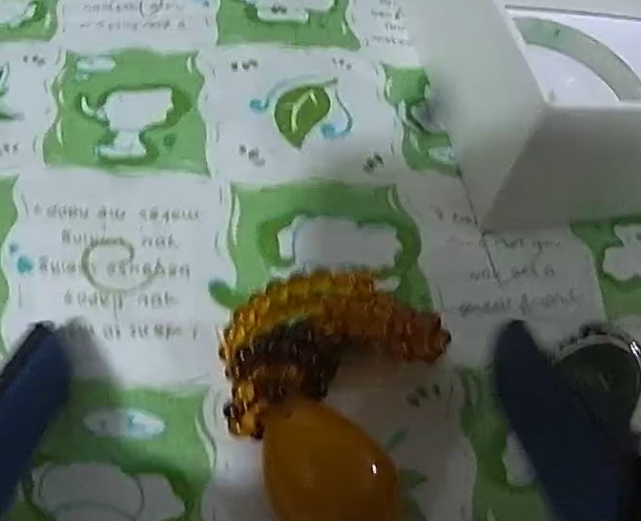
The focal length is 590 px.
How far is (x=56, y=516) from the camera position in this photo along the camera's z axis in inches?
3.86

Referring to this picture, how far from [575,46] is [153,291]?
0.524ft

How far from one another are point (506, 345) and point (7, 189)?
0.12 meters

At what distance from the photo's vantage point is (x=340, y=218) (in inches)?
5.47

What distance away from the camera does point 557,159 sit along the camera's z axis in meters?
0.12

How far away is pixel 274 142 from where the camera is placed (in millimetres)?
147

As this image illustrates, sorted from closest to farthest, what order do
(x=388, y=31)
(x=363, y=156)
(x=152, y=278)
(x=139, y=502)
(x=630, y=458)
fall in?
(x=630, y=458) < (x=139, y=502) < (x=152, y=278) < (x=363, y=156) < (x=388, y=31)

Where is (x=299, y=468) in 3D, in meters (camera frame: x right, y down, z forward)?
(-0.003, 0.038, 0.102)

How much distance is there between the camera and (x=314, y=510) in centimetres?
10.0

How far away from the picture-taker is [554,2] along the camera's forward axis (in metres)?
0.19

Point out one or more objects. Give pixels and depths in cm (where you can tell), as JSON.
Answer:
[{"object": "amber drop pendant", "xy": [327, 486], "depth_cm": 10.0}, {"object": "dark silver ring", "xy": [604, 362]}]

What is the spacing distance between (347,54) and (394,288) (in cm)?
7.7

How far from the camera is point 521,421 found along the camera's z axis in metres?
0.10

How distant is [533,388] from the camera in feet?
0.32

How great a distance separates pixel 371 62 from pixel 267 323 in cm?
9.5

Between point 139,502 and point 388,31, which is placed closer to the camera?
point 139,502

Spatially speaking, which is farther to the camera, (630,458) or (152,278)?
(152,278)

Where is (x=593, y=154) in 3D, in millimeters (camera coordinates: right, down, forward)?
(63, -22, 123)
